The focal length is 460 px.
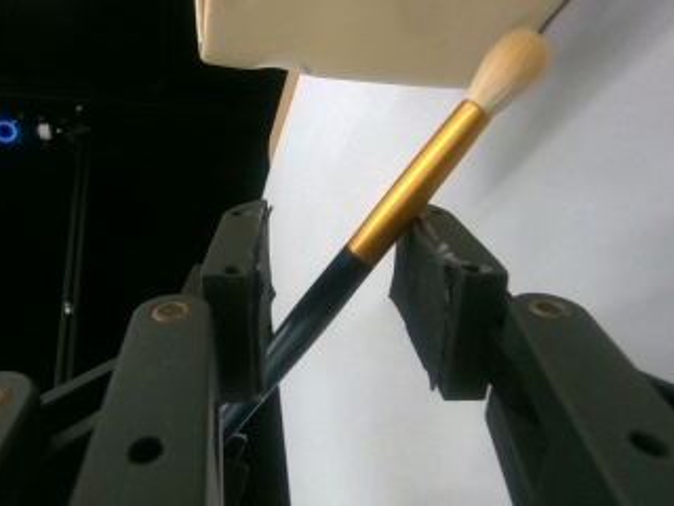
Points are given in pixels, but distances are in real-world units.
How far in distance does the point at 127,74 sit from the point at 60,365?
0.841 m

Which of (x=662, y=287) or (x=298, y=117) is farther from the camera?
(x=298, y=117)

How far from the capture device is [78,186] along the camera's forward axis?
122.2 cm

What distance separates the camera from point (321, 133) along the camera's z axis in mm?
381

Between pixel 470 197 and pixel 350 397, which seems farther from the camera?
pixel 350 397

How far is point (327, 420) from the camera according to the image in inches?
14.64

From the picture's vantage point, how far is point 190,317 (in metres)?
0.073

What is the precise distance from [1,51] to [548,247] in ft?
4.842

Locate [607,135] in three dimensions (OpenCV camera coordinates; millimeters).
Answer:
(78, -34, 139)

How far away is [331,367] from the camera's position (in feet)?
1.182

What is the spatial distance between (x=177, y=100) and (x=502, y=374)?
4.842ft

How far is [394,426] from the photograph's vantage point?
264mm

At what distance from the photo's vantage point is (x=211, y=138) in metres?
1.483

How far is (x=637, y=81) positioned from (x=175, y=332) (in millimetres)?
137

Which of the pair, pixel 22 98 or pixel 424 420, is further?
pixel 22 98

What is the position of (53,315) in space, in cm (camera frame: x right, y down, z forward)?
(-73.1, 16.1, 112.1)

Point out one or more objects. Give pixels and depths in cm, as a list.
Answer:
- brush (403, 199): 10.9 cm

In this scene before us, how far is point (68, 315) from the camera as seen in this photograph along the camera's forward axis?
104.8cm
